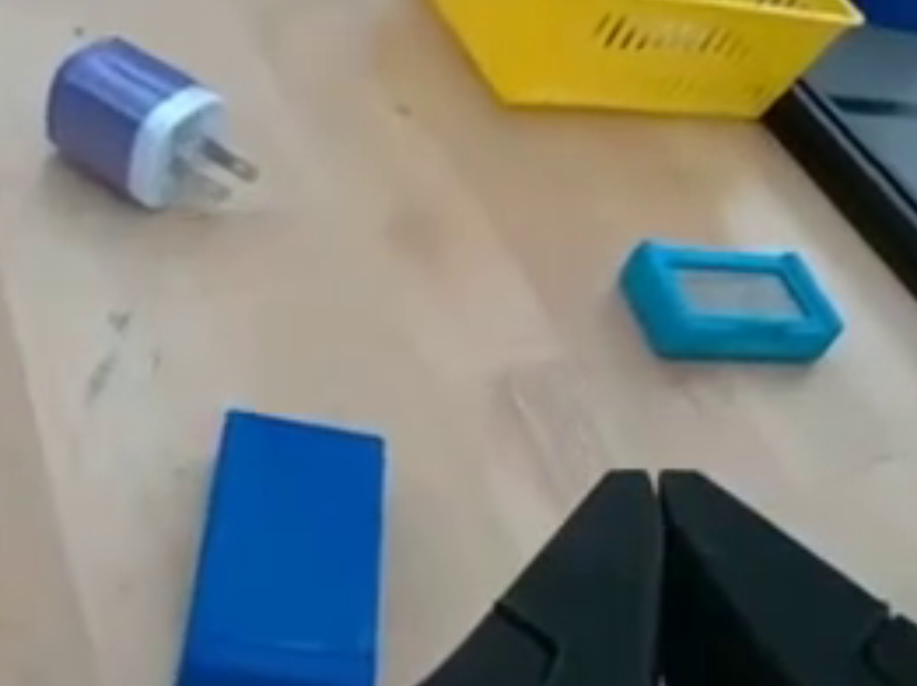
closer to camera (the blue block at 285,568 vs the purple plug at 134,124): the blue block
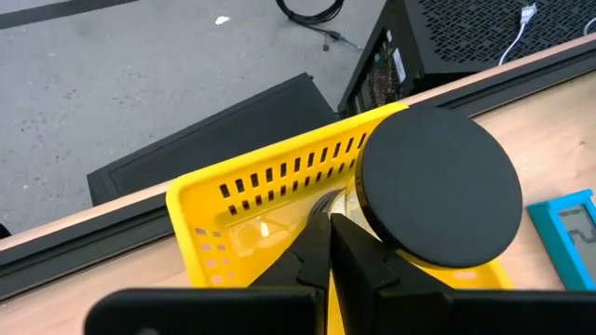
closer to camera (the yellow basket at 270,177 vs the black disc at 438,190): the black disc
